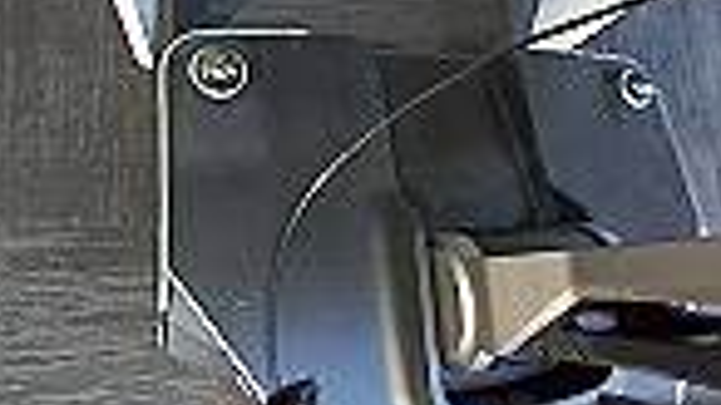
Input: What's the camera's distance to point (703, 22) in cm?
Output: The scene depth at point (703, 22) is 107.3 centimeters.
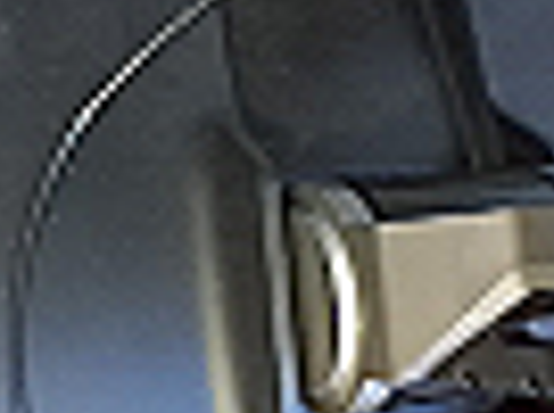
Input: What's the camera's distance to point (12, 276) in cm?
Output: The scene depth at point (12, 276) is 38.2 centimeters.
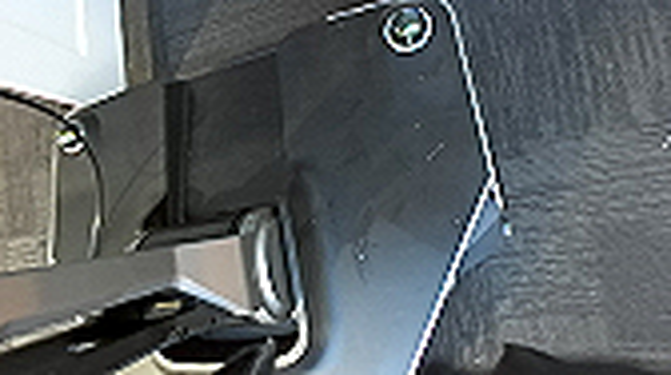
Input: What's the camera's distance to point (593, 93) in cm?
Output: The scene depth at point (593, 93) is 59.9 centimeters.
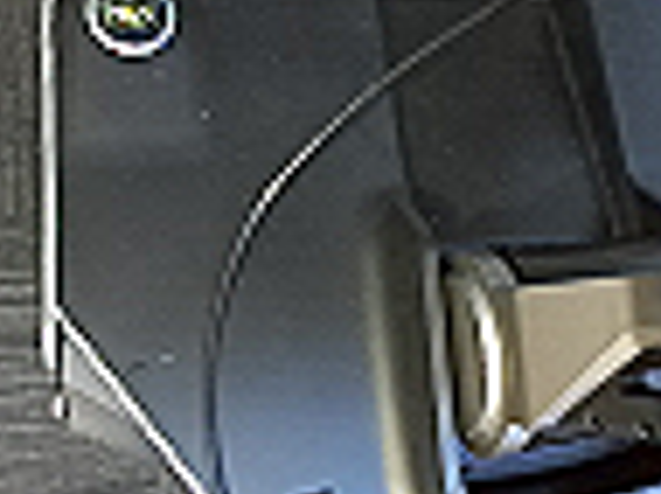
Input: What's the camera's distance to point (546, 253) in cm?
Output: The scene depth at point (546, 253) is 37.5 centimeters.
